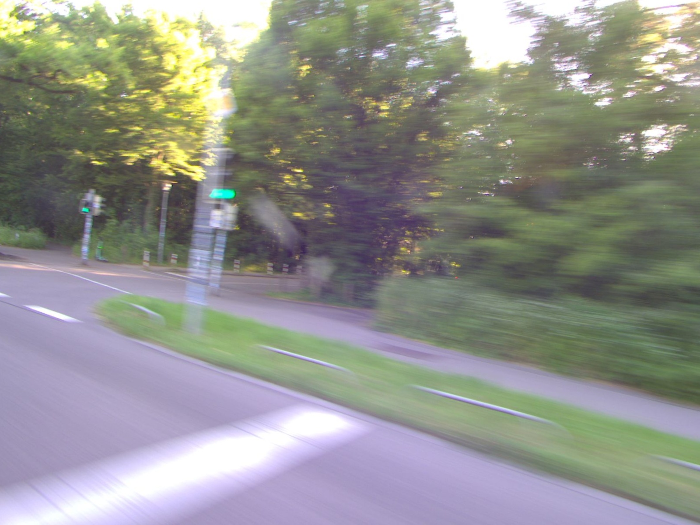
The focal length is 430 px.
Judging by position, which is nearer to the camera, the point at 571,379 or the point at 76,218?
the point at 571,379

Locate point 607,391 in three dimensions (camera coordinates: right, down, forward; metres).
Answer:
(4.21, 2.04, 6.82)

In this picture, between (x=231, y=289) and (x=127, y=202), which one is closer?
(x=231, y=289)

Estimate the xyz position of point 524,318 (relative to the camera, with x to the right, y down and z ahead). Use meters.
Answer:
(3.58, 1.11, 8.67)

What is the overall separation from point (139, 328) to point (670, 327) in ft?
31.2

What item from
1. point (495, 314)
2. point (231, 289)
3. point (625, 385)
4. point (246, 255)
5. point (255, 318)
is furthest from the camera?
point (246, 255)

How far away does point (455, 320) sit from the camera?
9.09 meters

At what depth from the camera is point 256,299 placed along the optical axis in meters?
15.2

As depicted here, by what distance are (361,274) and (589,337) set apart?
990cm

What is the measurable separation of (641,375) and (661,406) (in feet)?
2.76

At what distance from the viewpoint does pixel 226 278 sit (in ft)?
76.2

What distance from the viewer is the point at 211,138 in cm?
745

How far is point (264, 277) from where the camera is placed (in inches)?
1086

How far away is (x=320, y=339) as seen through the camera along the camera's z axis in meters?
7.98

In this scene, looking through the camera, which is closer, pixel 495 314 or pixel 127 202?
pixel 495 314

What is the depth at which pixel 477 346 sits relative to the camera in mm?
8920

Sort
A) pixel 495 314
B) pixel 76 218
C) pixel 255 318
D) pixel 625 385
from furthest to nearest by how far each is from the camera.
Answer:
pixel 76 218
pixel 255 318
pixel 495 314
pixel 625 385

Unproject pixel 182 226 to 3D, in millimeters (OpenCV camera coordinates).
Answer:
(-15023, -3082, 39748)

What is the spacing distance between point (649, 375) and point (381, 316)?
6.18 metres

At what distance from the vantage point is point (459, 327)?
9.28 m

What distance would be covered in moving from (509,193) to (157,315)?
8.92 metres

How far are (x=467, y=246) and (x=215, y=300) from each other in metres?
7.93

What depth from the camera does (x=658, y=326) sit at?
26.3 ft
